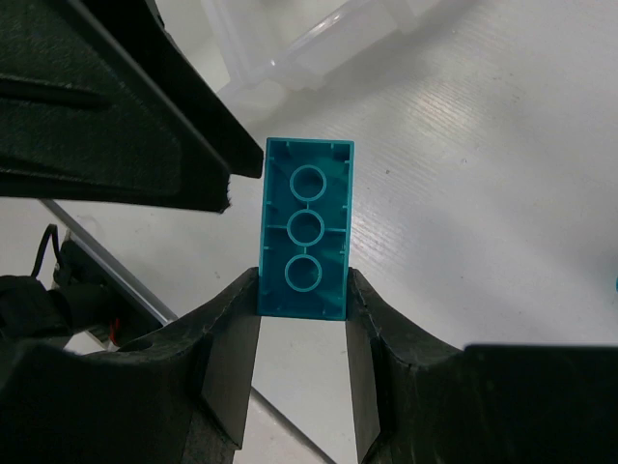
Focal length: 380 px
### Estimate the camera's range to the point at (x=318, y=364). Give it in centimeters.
38.5

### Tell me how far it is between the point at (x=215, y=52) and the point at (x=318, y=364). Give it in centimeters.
33.6

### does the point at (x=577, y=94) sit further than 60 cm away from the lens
no

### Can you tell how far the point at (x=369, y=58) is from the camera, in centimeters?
32.8

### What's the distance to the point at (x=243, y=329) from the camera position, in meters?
0.112

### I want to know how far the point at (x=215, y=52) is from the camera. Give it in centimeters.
38.7

